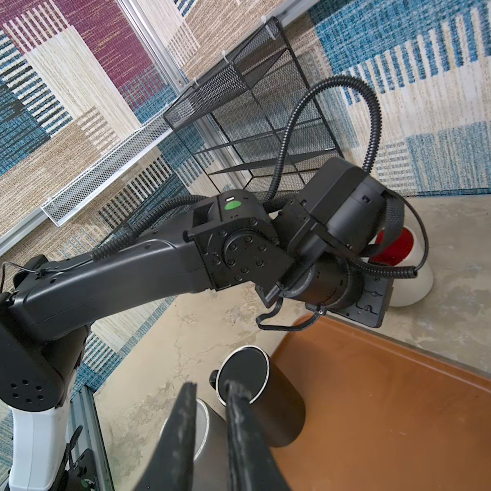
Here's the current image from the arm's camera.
The gripper is, relative to the red-lined white mug in this image, on the left.
In image terms, the vertical direction the red-lined white mug must move to reach the brown tray located at 410,423 is down.
To line the brown tray located at 410,423 up with the gripper, the robot's other arm would have to move it in this image to the left.
